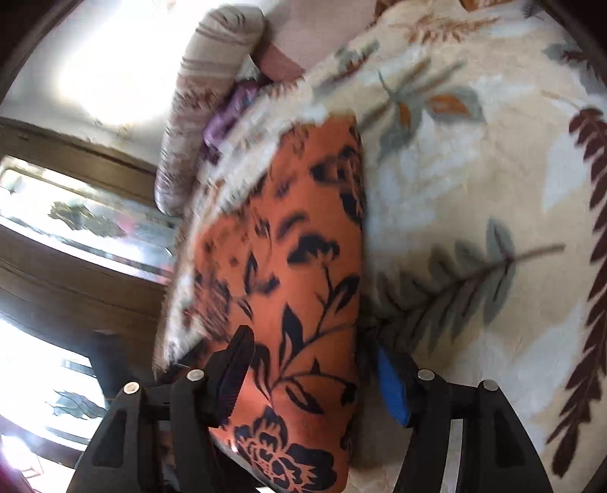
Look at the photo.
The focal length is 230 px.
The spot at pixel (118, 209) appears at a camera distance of 0.83 meters.
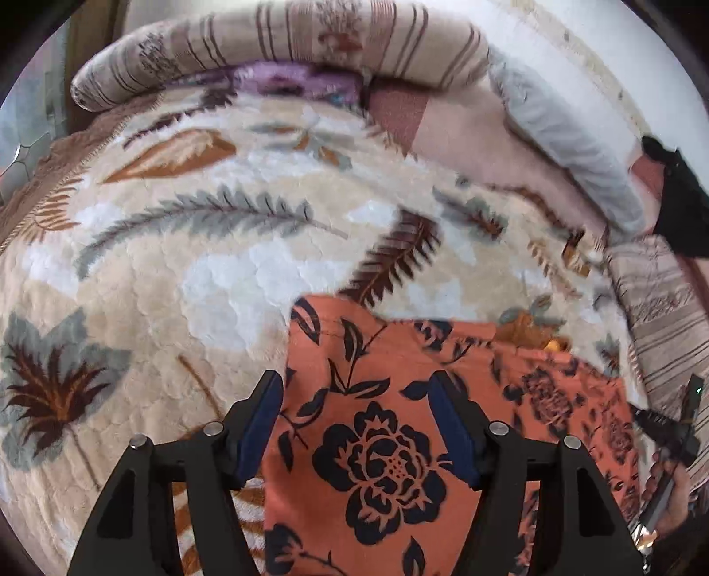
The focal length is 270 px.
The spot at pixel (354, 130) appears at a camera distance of 0.38 meters.
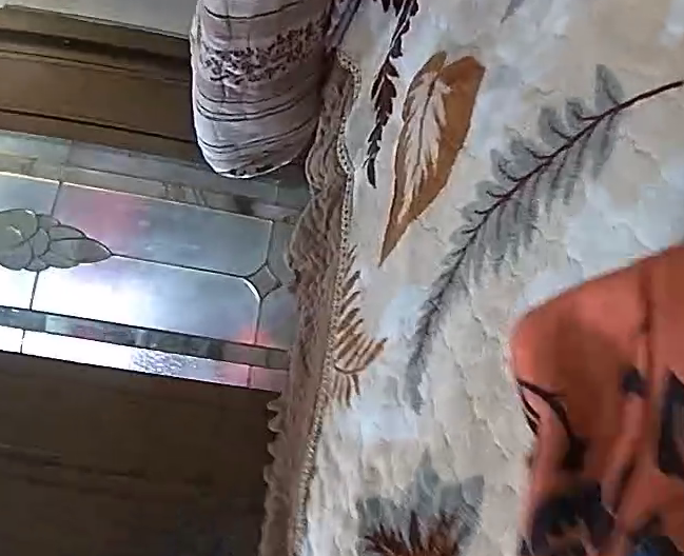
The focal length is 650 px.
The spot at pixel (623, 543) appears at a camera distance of 0.15 meters.
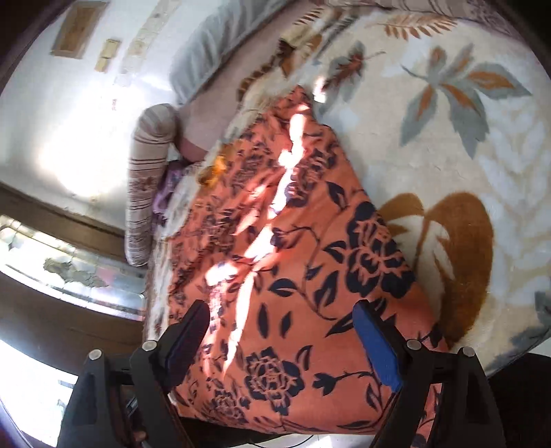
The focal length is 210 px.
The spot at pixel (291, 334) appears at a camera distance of 0.16 meters.
